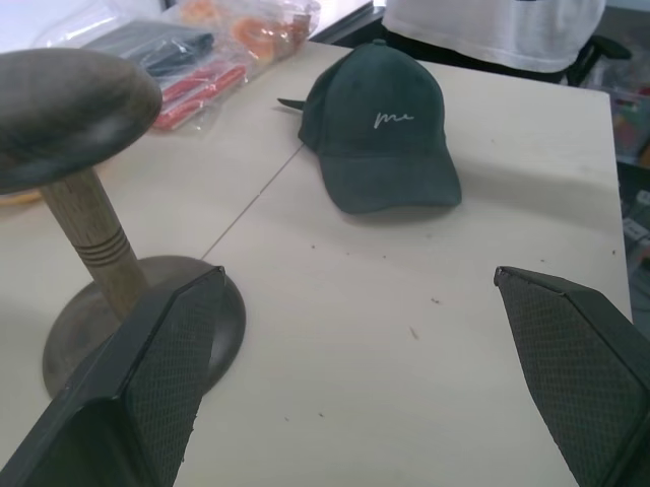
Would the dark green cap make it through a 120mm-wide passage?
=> Nope
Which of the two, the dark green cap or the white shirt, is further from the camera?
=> Probably the white shirt.
